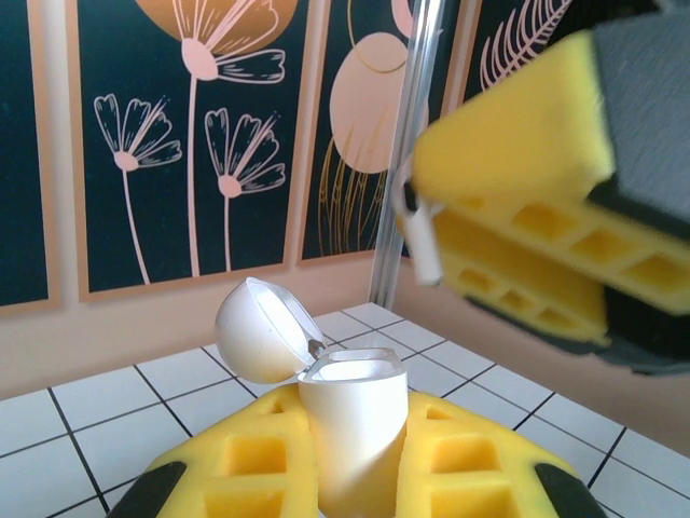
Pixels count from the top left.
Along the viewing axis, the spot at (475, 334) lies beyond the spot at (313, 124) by 11 centimeters.
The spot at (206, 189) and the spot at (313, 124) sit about 22 centimeters from each other.
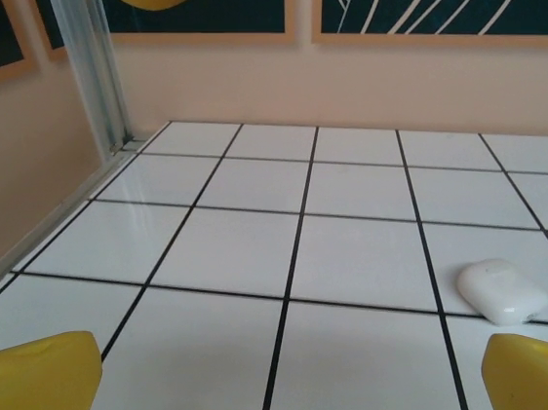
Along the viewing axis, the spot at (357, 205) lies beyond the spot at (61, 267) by 6 centimeters.
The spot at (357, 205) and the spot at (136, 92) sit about 35 centimeters from each other.
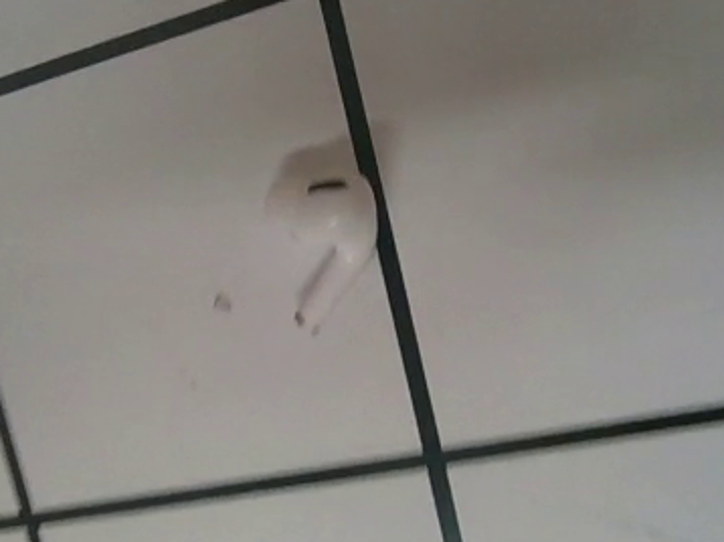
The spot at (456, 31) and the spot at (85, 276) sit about 9 centimeters from each other.
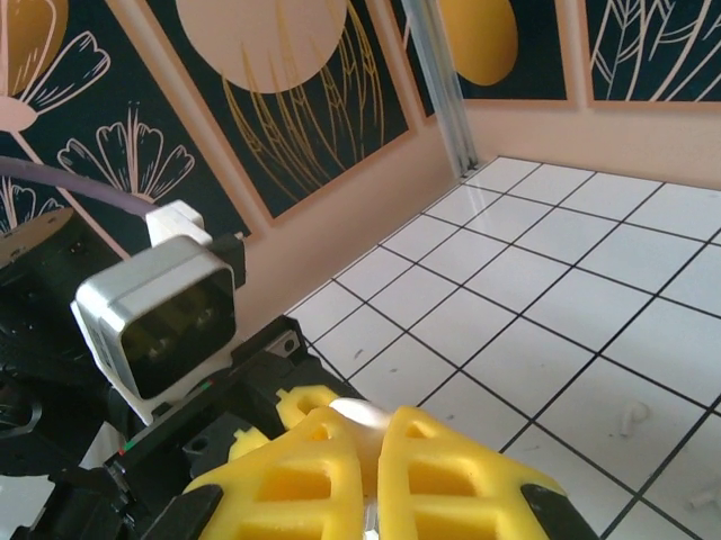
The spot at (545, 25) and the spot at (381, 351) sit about 50 centimeters from each other.
